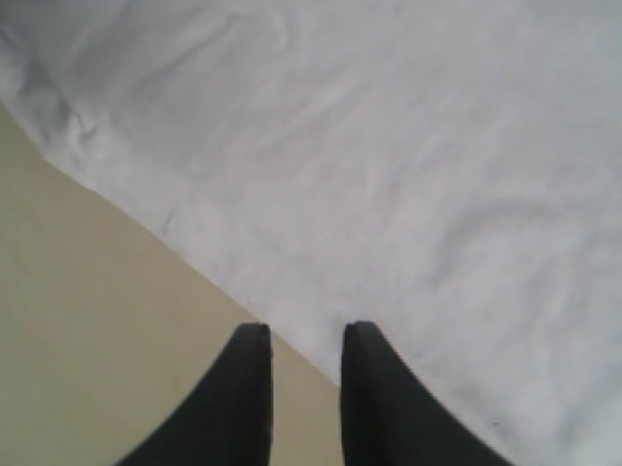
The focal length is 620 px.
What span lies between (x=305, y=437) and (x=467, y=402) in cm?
5.6

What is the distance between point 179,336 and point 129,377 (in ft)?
0.091

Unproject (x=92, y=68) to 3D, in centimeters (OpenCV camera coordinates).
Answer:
(-7.9, -5.9, 22.0)

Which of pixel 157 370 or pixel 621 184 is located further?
pixel 157 370

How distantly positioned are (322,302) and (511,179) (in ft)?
0.234

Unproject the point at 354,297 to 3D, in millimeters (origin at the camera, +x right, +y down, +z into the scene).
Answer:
(14, 21, 203)

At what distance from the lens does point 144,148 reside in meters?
0.218

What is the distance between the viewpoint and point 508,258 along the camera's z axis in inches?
7.35

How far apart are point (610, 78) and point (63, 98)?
7.17 inches

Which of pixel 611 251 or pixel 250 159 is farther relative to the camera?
pixel 250 159

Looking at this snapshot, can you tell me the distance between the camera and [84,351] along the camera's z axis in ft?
0.783

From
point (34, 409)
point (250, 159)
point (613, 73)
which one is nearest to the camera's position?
point (613, 73)

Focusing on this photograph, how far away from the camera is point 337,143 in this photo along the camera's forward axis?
197 millimetres

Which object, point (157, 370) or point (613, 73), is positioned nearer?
point (613, 73)

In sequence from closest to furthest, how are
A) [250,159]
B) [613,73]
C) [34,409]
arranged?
[613,73], [250,159], [34,409]

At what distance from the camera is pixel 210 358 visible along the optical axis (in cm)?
22.2

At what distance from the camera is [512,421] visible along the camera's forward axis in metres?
0.194

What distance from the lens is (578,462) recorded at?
19.0 cm

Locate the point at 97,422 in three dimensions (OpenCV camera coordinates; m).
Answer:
(-0.082, 0.072, 0.242)

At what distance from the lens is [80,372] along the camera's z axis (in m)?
0.241

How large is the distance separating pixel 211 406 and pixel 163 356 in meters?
0.149

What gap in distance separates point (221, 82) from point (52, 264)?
0.324ft

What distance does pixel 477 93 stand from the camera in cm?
18.2
